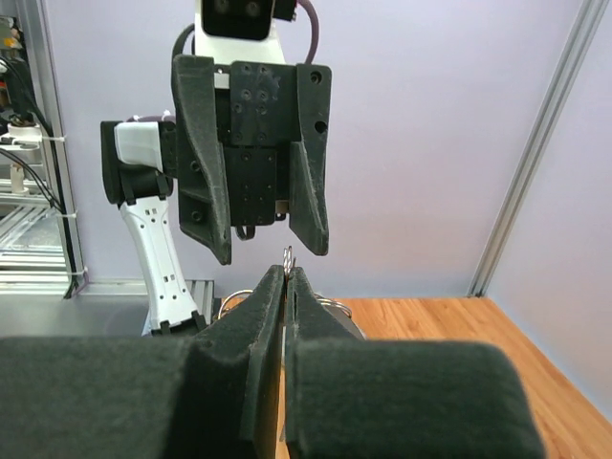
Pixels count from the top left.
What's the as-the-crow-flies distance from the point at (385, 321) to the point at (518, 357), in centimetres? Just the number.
29.3

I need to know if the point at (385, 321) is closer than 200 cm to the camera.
Yep

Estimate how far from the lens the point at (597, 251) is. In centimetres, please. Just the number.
72.8

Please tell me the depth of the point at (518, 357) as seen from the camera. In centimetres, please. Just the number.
80.5

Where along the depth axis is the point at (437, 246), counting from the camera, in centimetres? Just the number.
96.8

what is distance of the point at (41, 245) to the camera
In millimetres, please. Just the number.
942

